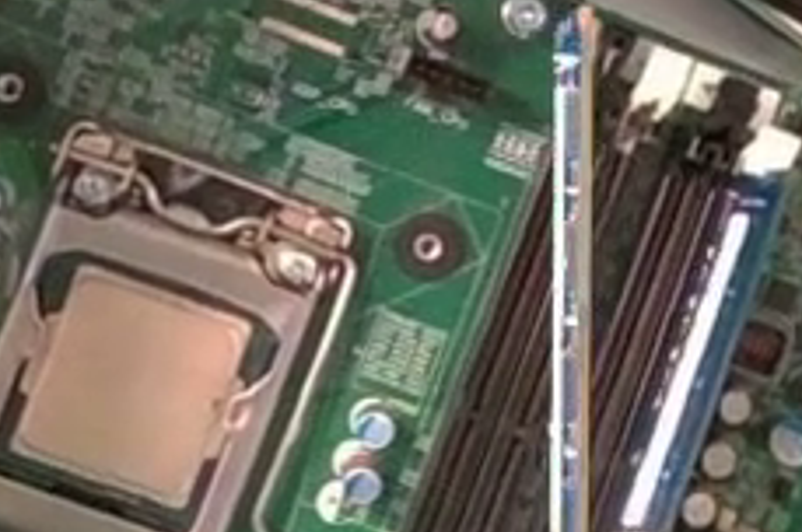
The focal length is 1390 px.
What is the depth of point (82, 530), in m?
0.224
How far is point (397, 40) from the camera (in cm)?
24.1
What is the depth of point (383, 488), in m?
0.235
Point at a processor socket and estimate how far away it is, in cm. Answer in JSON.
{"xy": [159, 358], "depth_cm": 22.7}
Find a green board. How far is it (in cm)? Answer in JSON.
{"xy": [197, 5], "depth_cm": 23.7}
